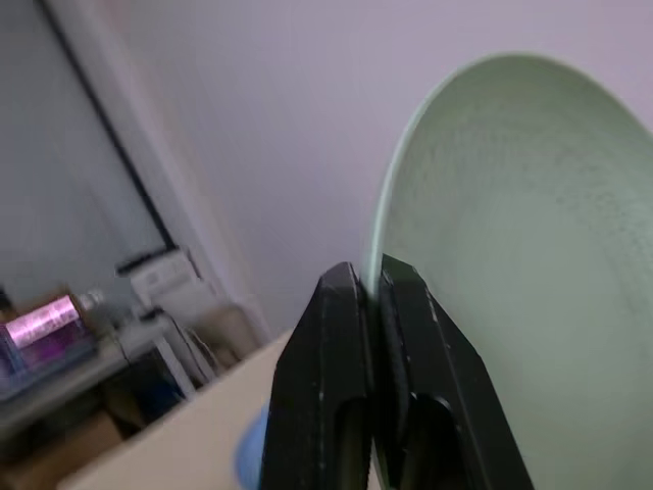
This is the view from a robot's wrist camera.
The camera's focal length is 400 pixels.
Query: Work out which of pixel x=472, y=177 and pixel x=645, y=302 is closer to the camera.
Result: pixel x=472, y=177
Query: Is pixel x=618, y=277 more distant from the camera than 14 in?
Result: nope
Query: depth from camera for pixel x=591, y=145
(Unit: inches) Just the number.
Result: 6.4
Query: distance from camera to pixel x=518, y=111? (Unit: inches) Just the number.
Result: 5.6
